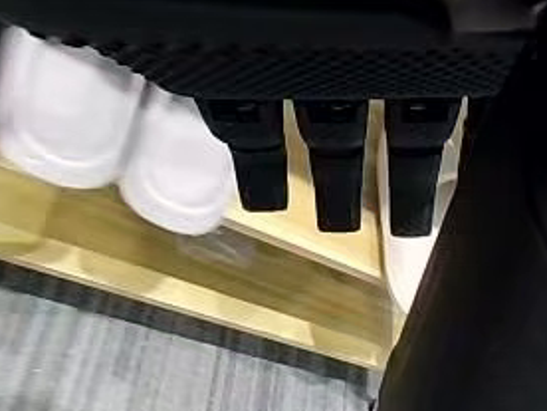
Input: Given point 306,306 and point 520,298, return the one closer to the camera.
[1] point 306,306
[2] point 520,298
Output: 2
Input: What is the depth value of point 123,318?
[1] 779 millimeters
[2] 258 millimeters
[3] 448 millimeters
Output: 1
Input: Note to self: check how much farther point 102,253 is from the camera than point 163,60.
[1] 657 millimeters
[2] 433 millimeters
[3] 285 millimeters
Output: 1
